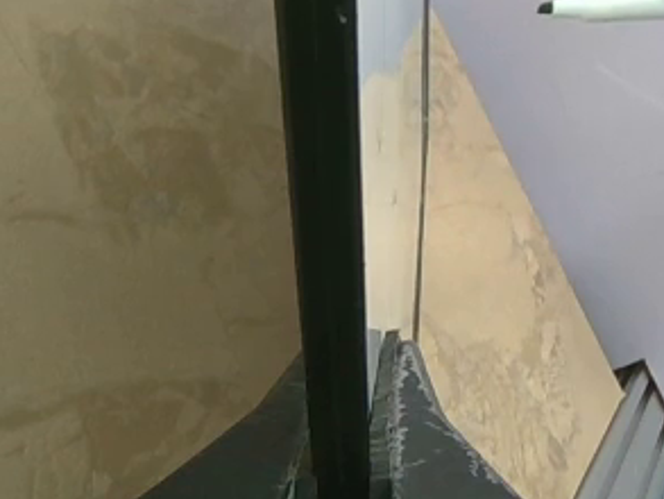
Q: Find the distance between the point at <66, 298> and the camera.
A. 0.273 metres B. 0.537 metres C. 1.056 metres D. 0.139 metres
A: A
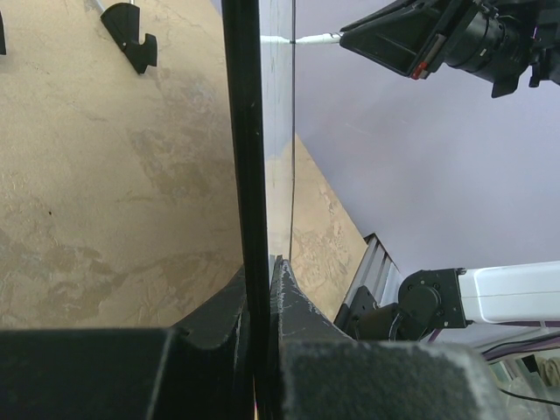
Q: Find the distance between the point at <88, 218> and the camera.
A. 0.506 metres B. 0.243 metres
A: B
